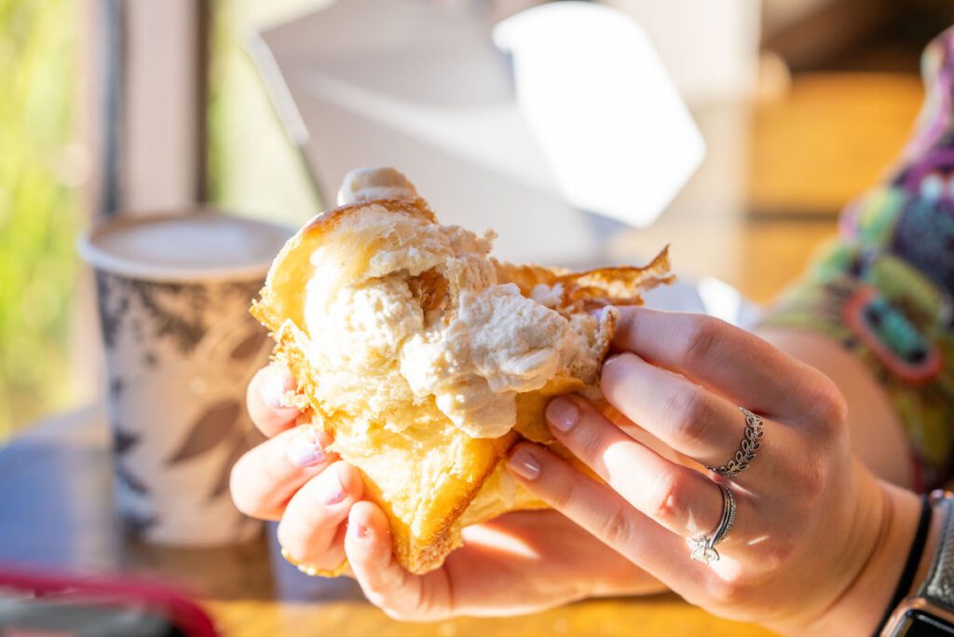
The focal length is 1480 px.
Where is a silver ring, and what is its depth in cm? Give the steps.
Location: (717, 533)
Edges: (700, 560), (730, 491)
Apparent span = sqrt((730 - 700)^2 + (560 - 491)^2) = 75 px
True span ≈ 2.0 cm
Depth = focal length * true span / apparent span = 1480 * 2.0 / 75 = 39.5 cm
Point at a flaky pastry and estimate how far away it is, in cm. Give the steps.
Location: (432, 354)
Edges: (318, 216), (541, 506)
Apparent span = sqrt((541 - 318)^2 + (506 - 216)^2) = 366 px
True span ≈ 9.3 cm
Depth = focal length * true span / apparent span = 1480 * 9.3 / 366 = 37.6 cm
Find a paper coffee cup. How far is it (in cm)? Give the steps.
Location: (180, 365)
Edges: (180, 546), (183, 215)
Apparent span = sqrt((183 - 180)^2 + (546 - 215)^2) = 331 px
True span ≈ 11.3 cm
Depth = focal length * true span / apparent span = 1480 * 11.3 / 331 = 50.5 cm
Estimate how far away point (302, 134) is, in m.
0.53
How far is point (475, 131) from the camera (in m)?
0.64
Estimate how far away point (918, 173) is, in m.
0.66
